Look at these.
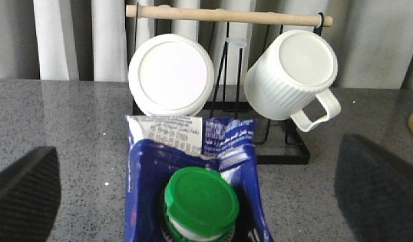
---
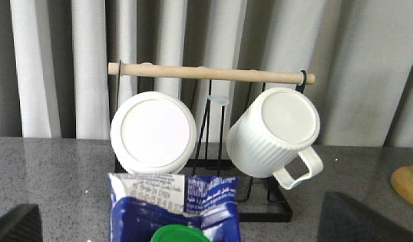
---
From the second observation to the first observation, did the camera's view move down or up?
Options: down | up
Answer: down
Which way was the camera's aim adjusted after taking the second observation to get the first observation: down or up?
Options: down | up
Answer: down
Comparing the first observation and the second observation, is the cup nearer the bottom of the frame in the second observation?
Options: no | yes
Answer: yes
